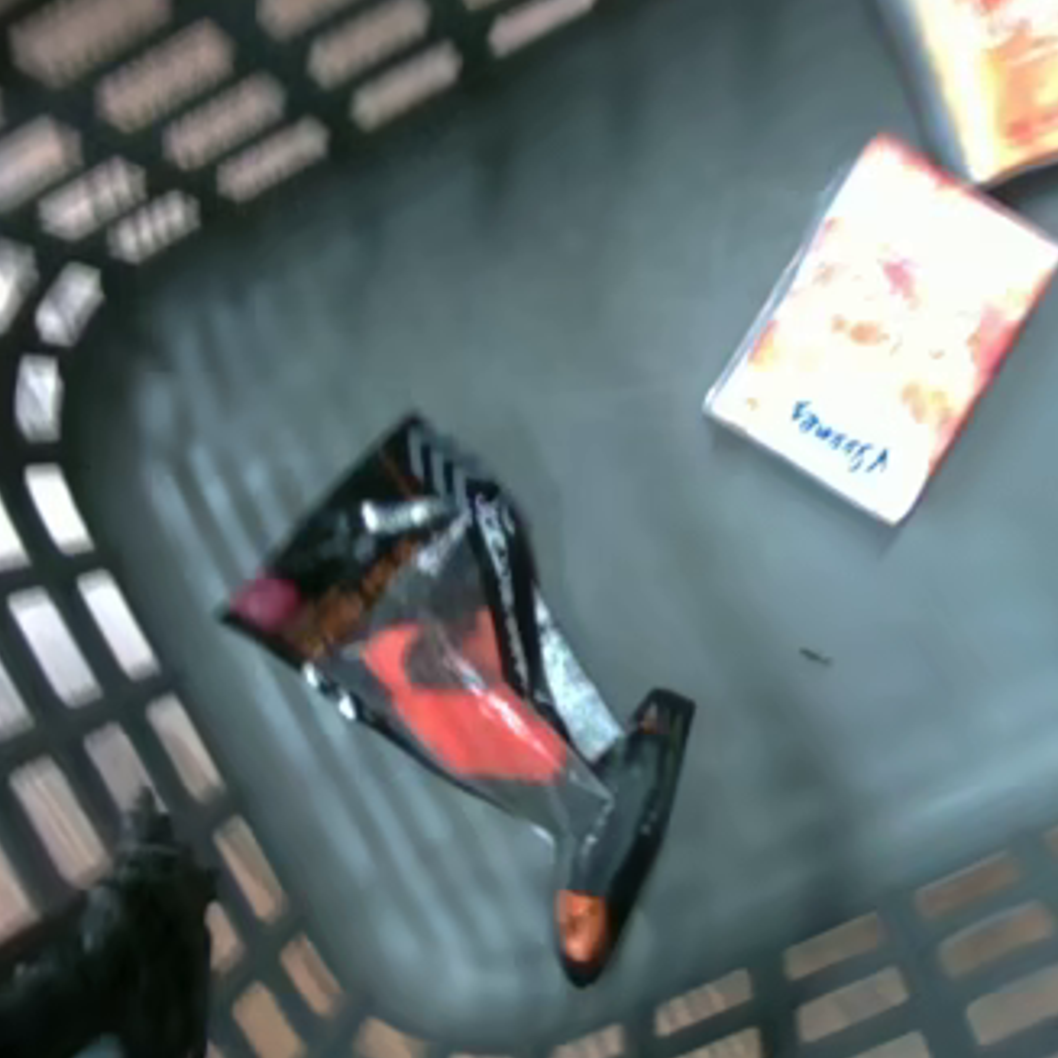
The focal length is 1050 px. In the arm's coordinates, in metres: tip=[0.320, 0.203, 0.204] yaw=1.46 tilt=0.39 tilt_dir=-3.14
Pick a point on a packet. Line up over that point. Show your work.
Packet: at (393, 603)
Spot straight below the gripper: (699, 618)
Error right in the image: about -0.077 m
Error up in the image: about 0.006 m
Image right, in the arm's axes = (cos(yaw), sin(yaw)) = (cos(1.46), sin(1.46)) = (0.111, 0.994)
Image up, in the arm's axes = (-sin(yaw), cos(yaw)) = (-0.994, 0.111)
Move = error right * image right + error up * image up = -0.077 * (0.111, 0.994) + 0.006 * (-0.994, 0.111) = (-0.015, -0.076) m
New position = tip + move = (0.320, 0.203) + (-0.015, -0.076) = (0.305, 0.127) m
Distance to move = sqrt((-0.015)^2 + (-0.076)^2) = 0.077 m
Lined up already (within 0.02 m)? 0.077 >= 0.02, so no
